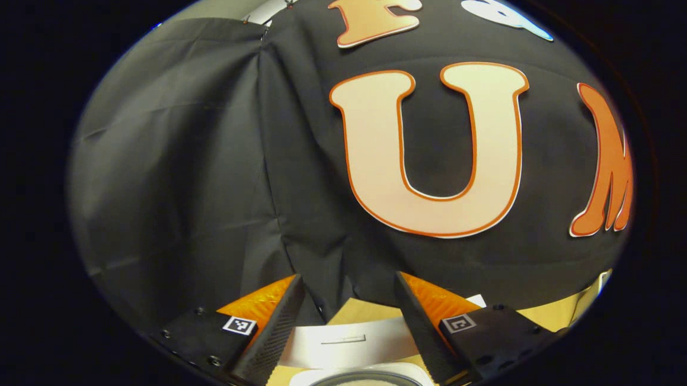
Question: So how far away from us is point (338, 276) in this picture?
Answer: 53 cm

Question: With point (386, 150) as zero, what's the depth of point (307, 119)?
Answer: 15 cm

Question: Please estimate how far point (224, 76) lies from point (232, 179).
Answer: 38 cm

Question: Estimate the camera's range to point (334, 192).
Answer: 45 cm

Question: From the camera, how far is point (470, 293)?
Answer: 27 cm

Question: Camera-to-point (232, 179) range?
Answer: 44 cm

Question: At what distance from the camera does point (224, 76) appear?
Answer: 39 cm

